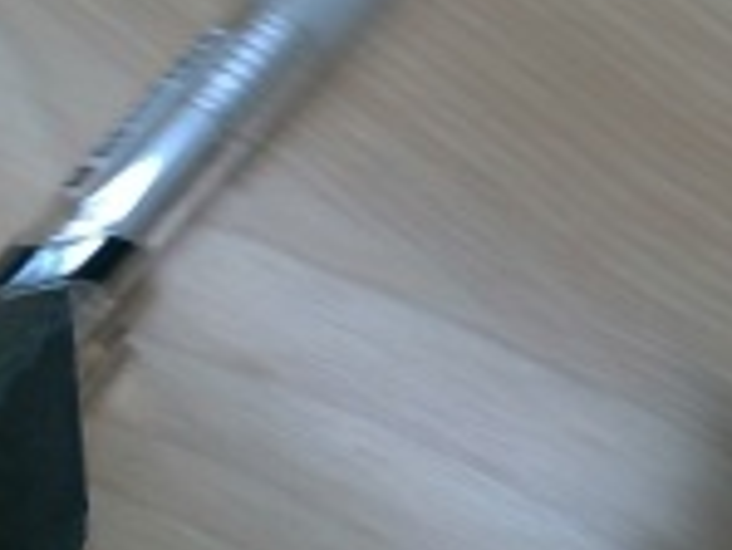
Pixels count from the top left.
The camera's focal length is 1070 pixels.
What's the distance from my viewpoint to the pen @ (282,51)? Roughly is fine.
0.13 m
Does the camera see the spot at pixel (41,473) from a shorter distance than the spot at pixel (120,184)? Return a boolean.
true
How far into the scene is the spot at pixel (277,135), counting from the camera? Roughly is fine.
0.12 m
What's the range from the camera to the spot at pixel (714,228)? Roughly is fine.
0.12 m
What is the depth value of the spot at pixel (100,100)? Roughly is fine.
0.12 m
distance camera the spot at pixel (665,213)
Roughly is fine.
0.12 m
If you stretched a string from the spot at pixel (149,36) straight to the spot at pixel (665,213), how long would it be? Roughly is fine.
0.06 m
